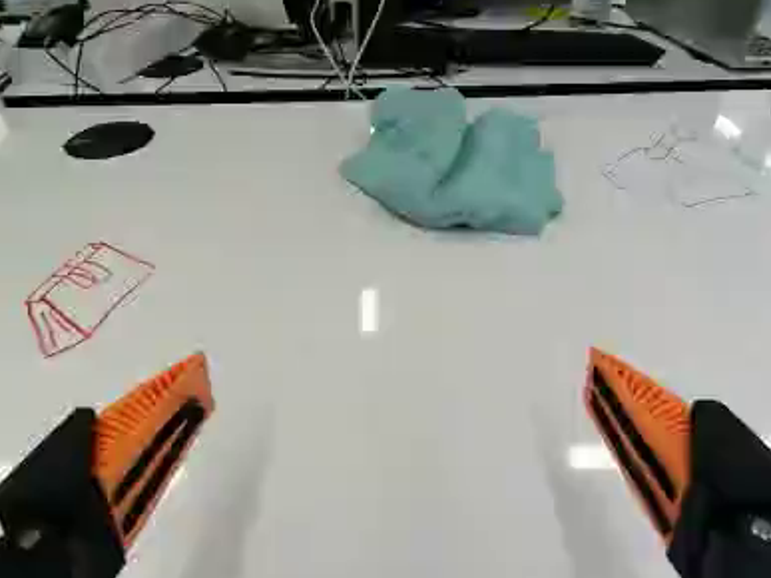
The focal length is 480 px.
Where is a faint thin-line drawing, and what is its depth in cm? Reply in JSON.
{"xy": [680, 170], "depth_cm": 48.1}
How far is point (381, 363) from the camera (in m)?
0.280
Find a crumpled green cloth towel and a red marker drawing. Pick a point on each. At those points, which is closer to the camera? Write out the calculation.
Crumpled green cloth towel: pixel (455, 166), depth ≈ 43.2 cm
Red marker drawing: pixel (88, 291), depth ≈ 31.9 cm
Compare the depths: 31.9 < 43.2
Closer to the camera: red marker drawing
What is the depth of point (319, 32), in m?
0.644
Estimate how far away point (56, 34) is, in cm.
60.5
